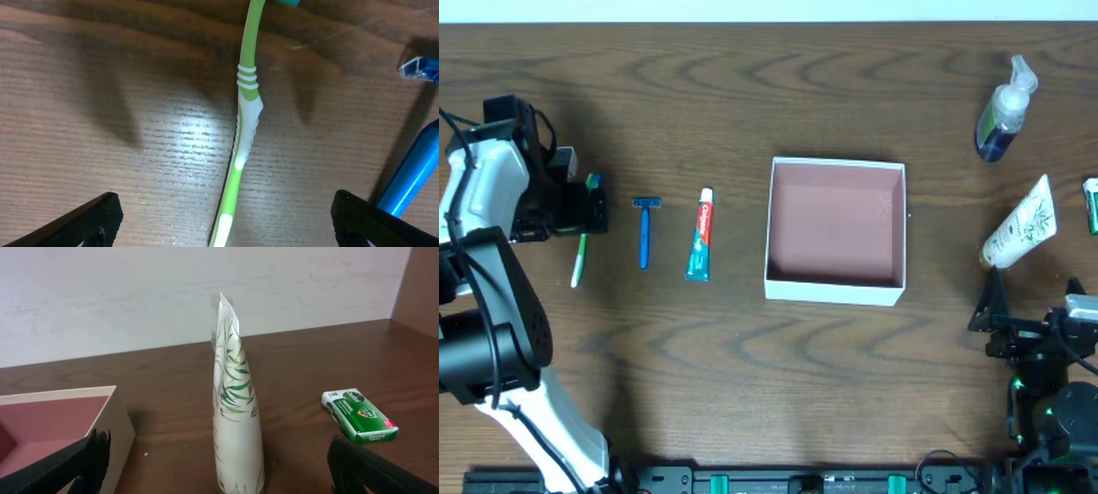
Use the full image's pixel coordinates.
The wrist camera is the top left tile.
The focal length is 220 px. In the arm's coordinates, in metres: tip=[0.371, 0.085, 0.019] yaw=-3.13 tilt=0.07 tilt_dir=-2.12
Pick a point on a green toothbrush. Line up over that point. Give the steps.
Green toothbrush: at (248, 103)
Going straight down, the gripper lands at: (217, 162)
Offset right in the picture ~ 0.013 m
Offset up in the picture ~ 0.038 m
Picture right, in the arm's axes = (cos(yaw), sin(yaw)) = (cos(-3.13), sin(-3.13)) = (-1.000, -0.012)
Picture up, in the arm's axes = (-sin(yaw), cos(yaw)) = (0.012, -1.000)
Move = offset right * picture right + offset up * picture up = 0.013 * (-1.000, -0.012) + 0.038 * (0.012, -1.000) = (-0.013, -0.038) m
New position = tip + move = (0.371, 0.085) + (-0.013, -0.038) = (0.358, 0.047) m
Distance to move = sqrt((-0.013)**2 + (-0.038)**2) = 0.040 m
Already lined up (within 0.02 m)? 0.040 >= 0.02, so no
